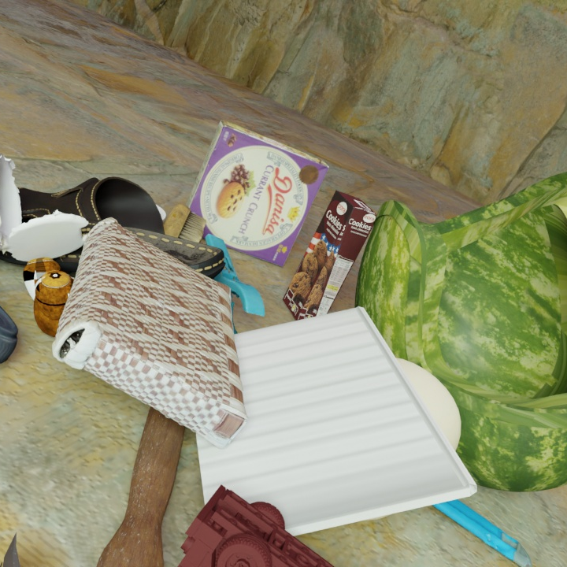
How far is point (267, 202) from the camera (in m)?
0.897
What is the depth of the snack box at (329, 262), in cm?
79.5
